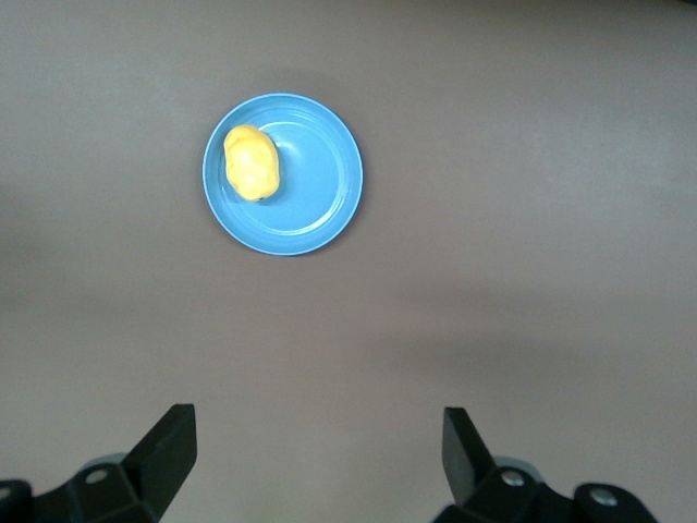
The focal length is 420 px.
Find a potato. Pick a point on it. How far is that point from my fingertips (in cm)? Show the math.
Where the fingertips would meet: pixel (323, 416), depth ≈ 16.4 cm
Potato: pixel (252, 163), depth ≈ 49.6 cm
Ahead = object depth - fingertip depth = 49.6 - 16.4 = 33.2 cm
Right of the fingertips ≈ -10.6 cm
Down from the fingertips ≈ -17.7 cm
Straight-line distance = √(ahead² + right² + down²) = √(33.2² + (-10.6)² + (-17.7)²) = 39.1 cm
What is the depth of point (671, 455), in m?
0.65
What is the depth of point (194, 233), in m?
0.56
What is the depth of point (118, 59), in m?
0.52
